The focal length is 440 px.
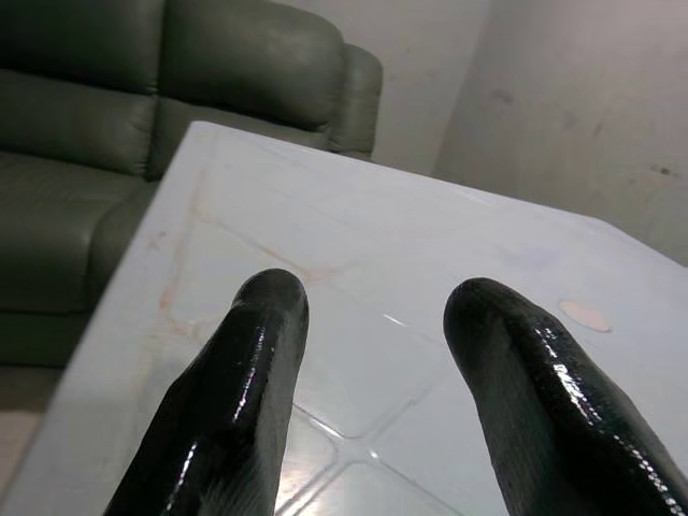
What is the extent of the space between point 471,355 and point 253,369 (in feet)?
0.162

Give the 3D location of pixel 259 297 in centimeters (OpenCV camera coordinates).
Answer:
(-1.7, 0.8, 8.3)

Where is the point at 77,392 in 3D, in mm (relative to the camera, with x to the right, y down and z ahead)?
(-115, 59, 184)

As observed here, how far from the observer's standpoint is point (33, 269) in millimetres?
823

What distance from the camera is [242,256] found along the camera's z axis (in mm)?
330

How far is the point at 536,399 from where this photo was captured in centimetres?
6.5

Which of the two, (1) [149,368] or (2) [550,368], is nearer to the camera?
(2) [550,368]

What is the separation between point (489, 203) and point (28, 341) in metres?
0.961

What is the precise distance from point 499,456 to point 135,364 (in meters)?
0.185

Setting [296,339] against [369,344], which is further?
[369,344]

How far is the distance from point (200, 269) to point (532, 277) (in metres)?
0.350

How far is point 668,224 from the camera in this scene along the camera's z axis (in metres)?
0.858

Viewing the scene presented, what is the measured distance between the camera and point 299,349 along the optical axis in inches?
3.62

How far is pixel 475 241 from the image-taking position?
527 mm

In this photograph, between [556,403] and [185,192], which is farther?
[185,192]

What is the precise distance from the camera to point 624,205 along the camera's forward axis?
3.082 ft

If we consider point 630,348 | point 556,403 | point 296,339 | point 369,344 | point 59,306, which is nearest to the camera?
point 556,403

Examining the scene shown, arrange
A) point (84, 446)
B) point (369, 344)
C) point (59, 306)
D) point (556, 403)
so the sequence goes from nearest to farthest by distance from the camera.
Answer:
point (556, 403) → point (84, 446) → point (369, 344) → point (59, 306)

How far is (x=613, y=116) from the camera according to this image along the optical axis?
990 mm

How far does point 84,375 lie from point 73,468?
4.8 centimetres

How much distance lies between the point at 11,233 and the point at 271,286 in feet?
3.130

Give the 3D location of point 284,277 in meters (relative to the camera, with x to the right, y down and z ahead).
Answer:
(-0.014, 0.005, 0.098)

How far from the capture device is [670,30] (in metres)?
0.893
